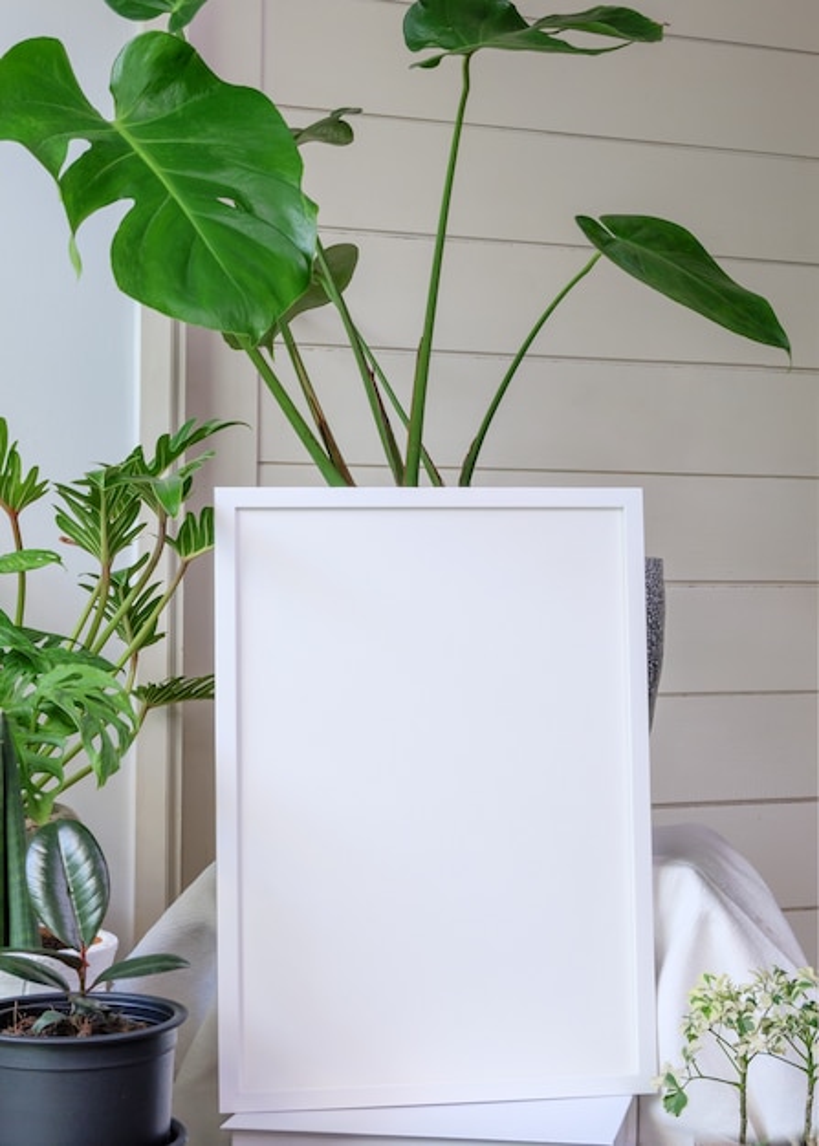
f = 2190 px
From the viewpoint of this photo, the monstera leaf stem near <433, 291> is 1.96 m away.
